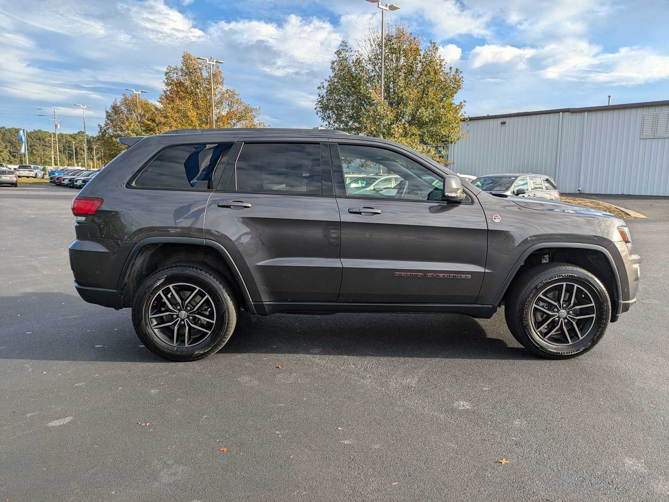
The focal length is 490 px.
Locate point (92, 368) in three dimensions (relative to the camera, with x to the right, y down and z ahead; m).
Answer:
(-1.98, 0.96, 4.05)

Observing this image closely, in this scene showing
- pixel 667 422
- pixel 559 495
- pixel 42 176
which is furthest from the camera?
pixel 42 176

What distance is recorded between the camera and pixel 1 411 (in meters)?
3.29

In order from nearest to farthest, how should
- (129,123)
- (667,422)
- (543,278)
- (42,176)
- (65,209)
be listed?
(667,422)
(543,278)
(65,209)
(129,123)
(42,176)

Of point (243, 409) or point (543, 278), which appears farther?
point (543, 278)

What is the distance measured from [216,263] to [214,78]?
32.9m

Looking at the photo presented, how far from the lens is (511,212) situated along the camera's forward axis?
13.5 feet

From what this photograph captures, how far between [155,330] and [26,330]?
177 cm

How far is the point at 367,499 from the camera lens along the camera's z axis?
2426 mm

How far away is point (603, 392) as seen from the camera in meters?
3.64

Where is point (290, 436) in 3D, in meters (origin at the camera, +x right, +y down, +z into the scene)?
(-0.27, 1.12, 2.99)

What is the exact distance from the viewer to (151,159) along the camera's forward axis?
4195mm

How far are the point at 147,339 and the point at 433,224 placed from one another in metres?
2.55

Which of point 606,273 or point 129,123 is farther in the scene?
point 129,123

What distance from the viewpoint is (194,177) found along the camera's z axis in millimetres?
4160

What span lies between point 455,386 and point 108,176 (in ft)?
10.8

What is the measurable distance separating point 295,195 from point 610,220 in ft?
8.79

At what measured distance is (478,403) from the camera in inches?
136

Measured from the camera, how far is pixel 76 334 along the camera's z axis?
4879mm

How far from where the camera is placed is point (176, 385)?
3.74 meters

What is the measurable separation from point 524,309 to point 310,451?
7.46 ft

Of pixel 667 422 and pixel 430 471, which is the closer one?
pixel 430 471

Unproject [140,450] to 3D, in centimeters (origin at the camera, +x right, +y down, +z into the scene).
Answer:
(-112, 115, 285)
